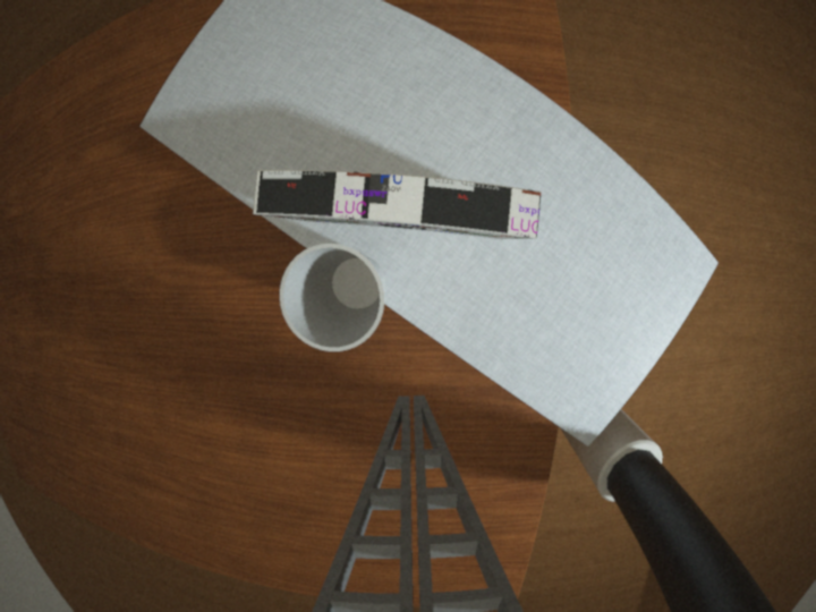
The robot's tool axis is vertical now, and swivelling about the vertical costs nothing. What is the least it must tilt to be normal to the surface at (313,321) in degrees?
83 degrees
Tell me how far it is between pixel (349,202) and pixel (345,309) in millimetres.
143 mm
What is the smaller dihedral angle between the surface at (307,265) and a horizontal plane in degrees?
83 degrees
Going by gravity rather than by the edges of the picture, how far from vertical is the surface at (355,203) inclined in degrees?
90 degrees
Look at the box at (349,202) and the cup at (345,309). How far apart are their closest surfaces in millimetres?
17 mm
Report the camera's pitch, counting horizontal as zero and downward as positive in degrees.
79 degrees
